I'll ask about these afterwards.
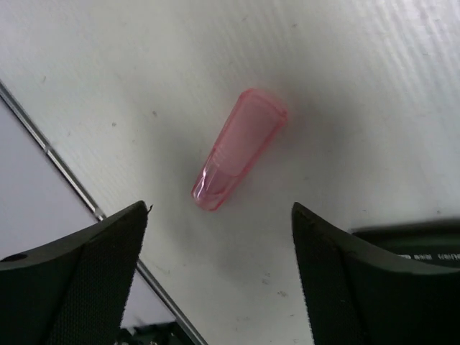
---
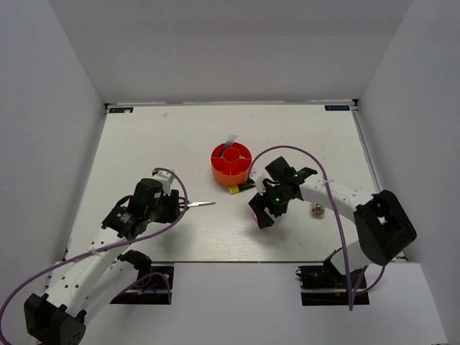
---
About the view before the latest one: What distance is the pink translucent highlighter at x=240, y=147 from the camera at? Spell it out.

sixteen centimetres

